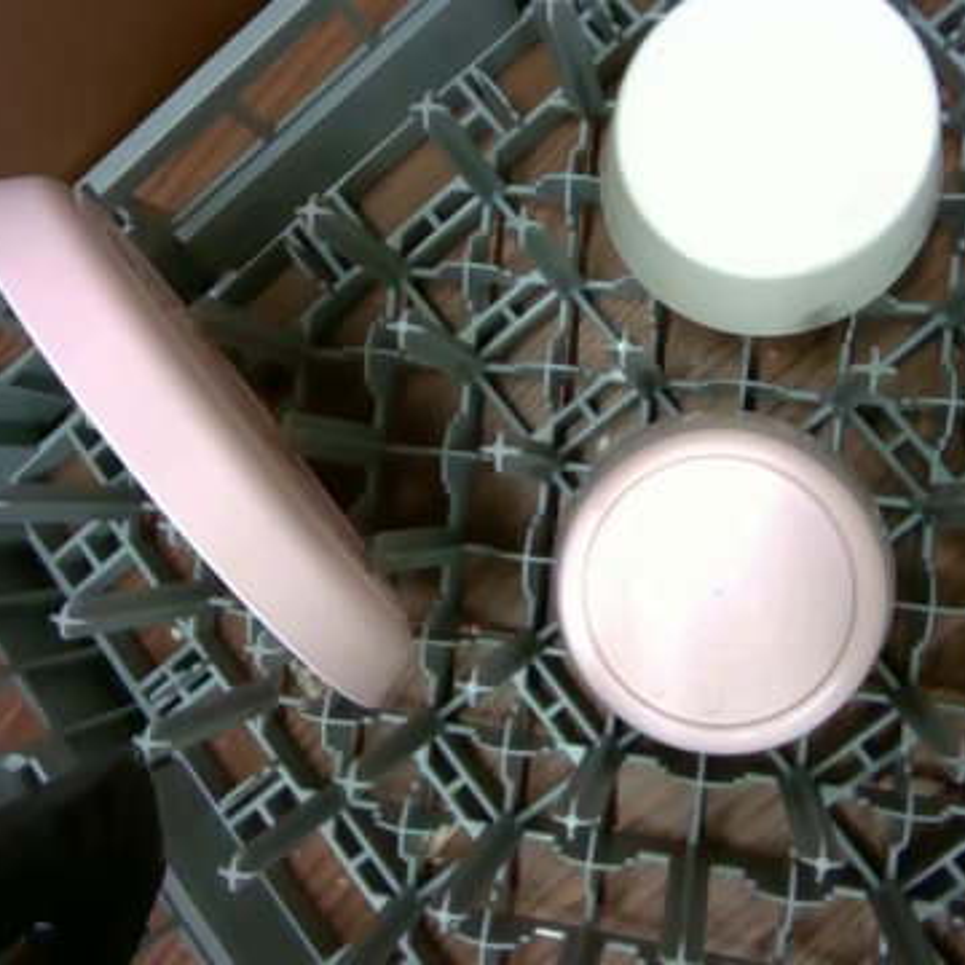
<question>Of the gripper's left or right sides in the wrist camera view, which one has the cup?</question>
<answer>Right.</answer>
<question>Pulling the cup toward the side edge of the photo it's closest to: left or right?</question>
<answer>Right.</answer>
